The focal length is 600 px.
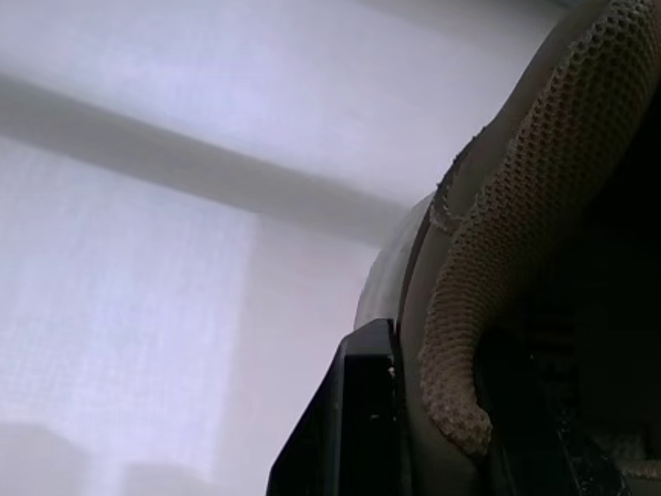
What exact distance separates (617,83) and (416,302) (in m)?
0.035

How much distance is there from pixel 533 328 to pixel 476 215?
4.1cm

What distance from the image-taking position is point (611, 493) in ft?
0.200

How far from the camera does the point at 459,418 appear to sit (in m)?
0.067

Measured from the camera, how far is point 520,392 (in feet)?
0.236

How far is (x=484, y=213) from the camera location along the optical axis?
0.074 meters

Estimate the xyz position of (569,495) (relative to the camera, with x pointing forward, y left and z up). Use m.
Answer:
(0.060, -0.025, -0.026)

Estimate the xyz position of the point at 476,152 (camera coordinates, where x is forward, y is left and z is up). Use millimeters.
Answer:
(79, -19, 12)

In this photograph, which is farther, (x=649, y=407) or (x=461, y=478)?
(x=649, y=407)

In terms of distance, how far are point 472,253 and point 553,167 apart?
0.046 ft

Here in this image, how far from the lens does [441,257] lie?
0.076m

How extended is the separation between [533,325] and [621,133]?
45 millimetres

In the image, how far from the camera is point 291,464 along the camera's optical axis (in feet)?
0.222

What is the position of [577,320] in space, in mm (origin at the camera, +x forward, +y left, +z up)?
(108, -46, -13)

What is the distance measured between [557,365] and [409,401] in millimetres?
47

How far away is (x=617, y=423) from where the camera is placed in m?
0.104

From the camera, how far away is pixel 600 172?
0.235 feet

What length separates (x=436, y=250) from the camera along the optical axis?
77 mm
